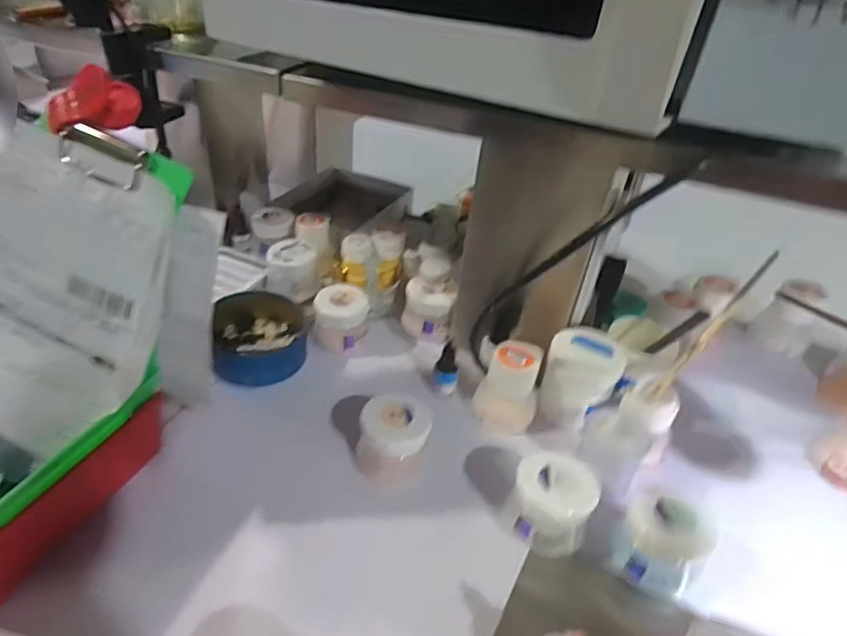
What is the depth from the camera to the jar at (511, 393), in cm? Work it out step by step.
Opposite edges: (509, 340), (509, 435)
Real span across the view: about 7.6 cm
Span in the image = 435 - 340 = 95 px
Focal length: about 560 px
Depth = focal length * real span / span in the image = 560 * 7.6 / 95 = 44.8 cm
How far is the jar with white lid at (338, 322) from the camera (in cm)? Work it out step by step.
Opposite edges: (341, 283), (341, 353)
Real span across the view: about 6.7 cm
Span in the image = 353 - 283 = 70 px
Depth = focal length * real span / span in the image = 560 * 6.7 / 70 = 53.6 cm
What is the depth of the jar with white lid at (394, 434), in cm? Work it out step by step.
Opposite edges: (394, 394), (394, 485)
Real span across the view: about 6.7 cm
Span in the image = 485 - 394 = 91 px
Depth = focal length * real span / span in the image = 560 * 6.7 / 91 = 41.2 cm
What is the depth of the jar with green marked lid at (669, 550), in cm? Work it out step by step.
Opposite edges: (685, 500), (639, 589)
Real span across the view: about 6.2 cm
Span in the image = sqrt((685 - 639)^2 + (589 - 500)^2) = 100 px
Depth = focal length * real span / span in the image = 560 * 6.2 / 100 = 34.7 cm
